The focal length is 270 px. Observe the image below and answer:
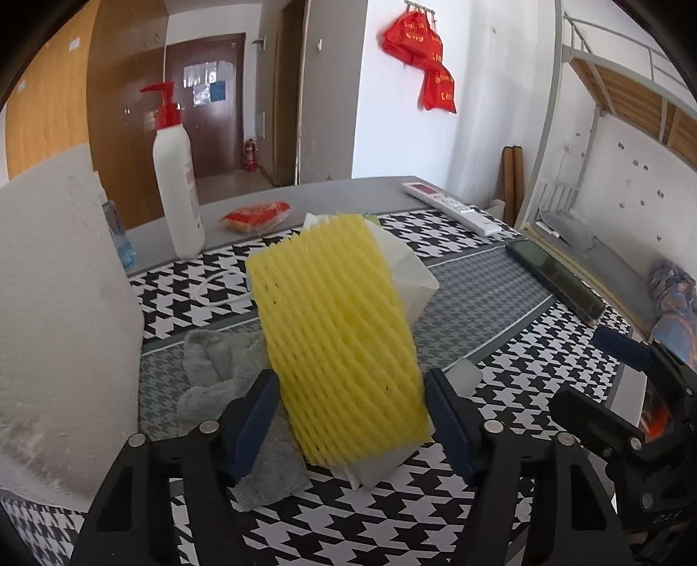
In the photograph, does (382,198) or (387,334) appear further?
(382,198)

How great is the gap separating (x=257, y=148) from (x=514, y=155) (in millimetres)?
2938

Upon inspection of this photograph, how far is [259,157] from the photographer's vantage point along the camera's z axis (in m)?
2.86

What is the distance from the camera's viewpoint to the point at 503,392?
0.538ft

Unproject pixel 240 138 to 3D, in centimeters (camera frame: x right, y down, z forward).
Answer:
(-145.5, -218.2, 284.1)

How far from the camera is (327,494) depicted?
11.4 cm

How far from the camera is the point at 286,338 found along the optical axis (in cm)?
12.2

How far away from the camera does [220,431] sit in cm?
7.0

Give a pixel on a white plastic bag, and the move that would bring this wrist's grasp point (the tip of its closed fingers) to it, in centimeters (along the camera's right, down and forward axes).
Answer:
(410,274), offset (3.1, -4.9, 0.6)

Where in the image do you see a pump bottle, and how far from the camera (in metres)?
(177,174), 0.196 metres

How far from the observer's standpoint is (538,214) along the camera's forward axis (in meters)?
1.19

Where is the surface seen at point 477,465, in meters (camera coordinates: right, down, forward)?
(0.037, 0.047, 0.061)

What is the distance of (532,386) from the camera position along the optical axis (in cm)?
16.7

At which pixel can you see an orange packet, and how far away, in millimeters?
(255,216), 290 millimeters

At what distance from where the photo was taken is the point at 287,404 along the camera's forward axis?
0.12m

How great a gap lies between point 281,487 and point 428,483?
0.08 m

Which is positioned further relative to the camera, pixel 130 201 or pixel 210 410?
pixel 130 201

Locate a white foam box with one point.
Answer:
(57, 314)

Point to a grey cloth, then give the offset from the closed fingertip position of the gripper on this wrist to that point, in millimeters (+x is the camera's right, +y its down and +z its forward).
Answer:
[214, 366], offset (-85, 5, 20)

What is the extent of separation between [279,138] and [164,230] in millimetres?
2446

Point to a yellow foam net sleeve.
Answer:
[340, 335]

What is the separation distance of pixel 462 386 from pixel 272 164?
2.92 m

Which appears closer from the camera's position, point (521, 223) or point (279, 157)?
point (521, 223)
